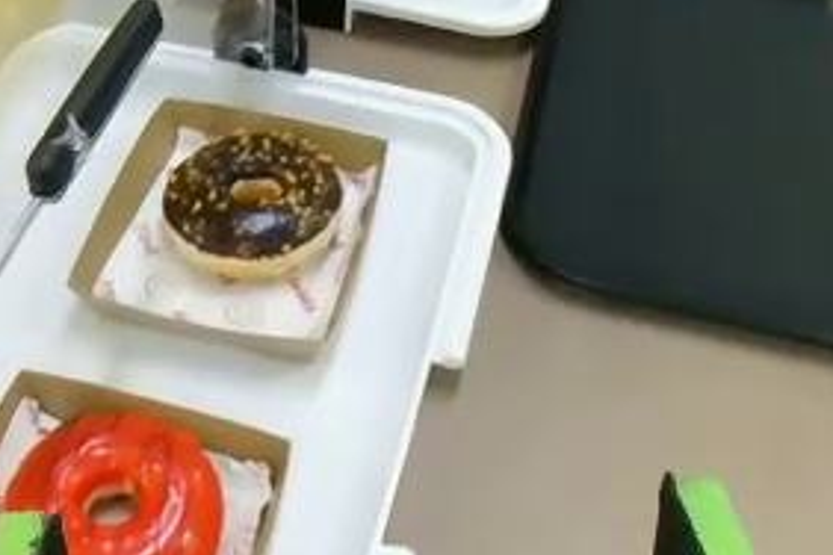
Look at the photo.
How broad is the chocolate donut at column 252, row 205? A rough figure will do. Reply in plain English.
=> 0.09m
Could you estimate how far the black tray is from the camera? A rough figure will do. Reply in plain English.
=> Somewhere near 0.63m.
